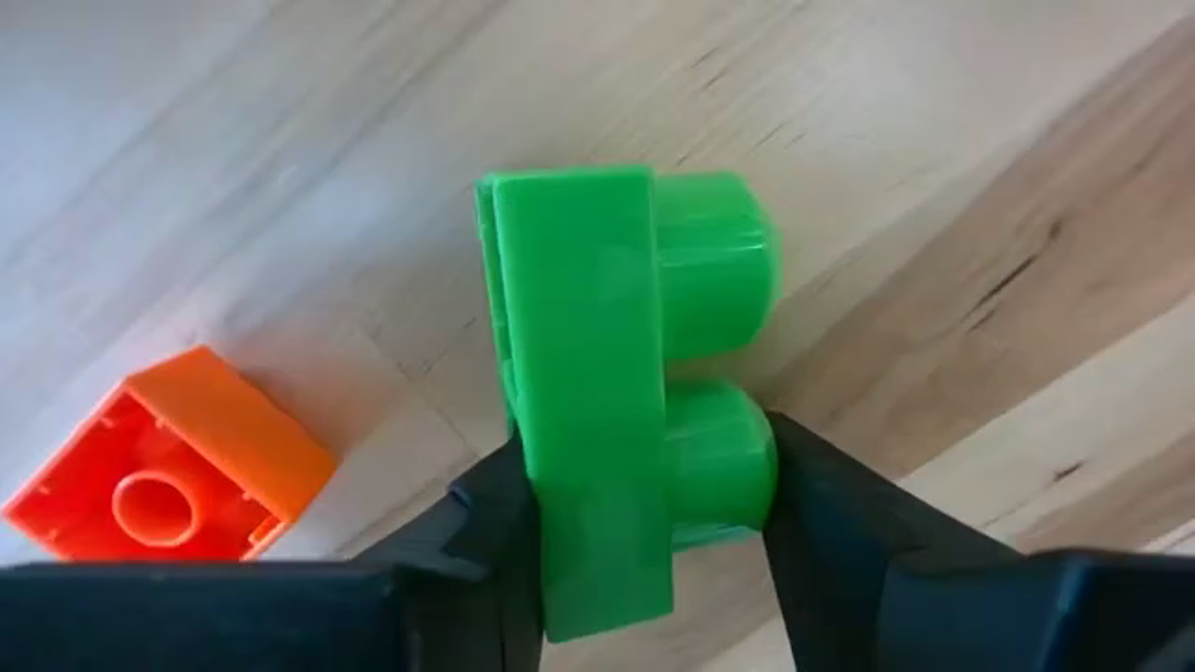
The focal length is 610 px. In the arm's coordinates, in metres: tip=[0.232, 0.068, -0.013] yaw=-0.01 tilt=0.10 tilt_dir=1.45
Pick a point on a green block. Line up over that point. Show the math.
Green block: at (607, 394)
Where the gripper would land: (657, 446)
Gap right in the image ≈ -0.009 m
Gap up in the image ≈ 0.020 m
Image right, in the arm's axes = (cos(yaw), sin(yaw)) = (cos(-0.01), sin(-0.01)) = (1.000, -0.010)
Image up, in the arm's axes = (-sin(yaw), cos(yaw)) = (0.010, 1.000)
Move = gap right * image right + gap up * image up = -0.009 * (1.000, -0.010) + 0.020 * (0.010, 1.000) = (-0.009, 0.020) m
Target = tip + move = (0.232, 0.068) + (-0.009, 0.020) = (0.223, 0.088) m
Distance to move = sqrt((-0.009)^2 + 0.020^2) = 0.022 m
Lined up to begin with (within 0.02 m)? 0.022 >= 0.02, so no
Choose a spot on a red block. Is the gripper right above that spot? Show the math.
Red block: at (159, 469)
Where the gripper would land: (657, 446)
Gap right in the image ≈ -0.078 m
Gap up in the image ≈ 0.004 m
Image right, in the arm's axes = (cos(yaw), sin(yaw)) = (cos(-0.01), sin(-0.01)) = (1.000, -0.010)
Image up, in the arm's axes = (-sin(yaw), cos(yaw)) = (0.010, 1.000)
Move = gap right * image right + gap up * image up = -0.078 * (1.000, -0.010) + 0.004 * (0.010, 1.000) = (-0.078, 0.005) m
Target = tip + move = (0.232, 0.068) + (-0.078, 0.005) = (0.154, 0.073) m
Distance to move = sqrt((-0.078)^2 + 0.005^2) = 0.078 m
Lined up (within 0.02 m)? 0.078 >= 0.02, so no
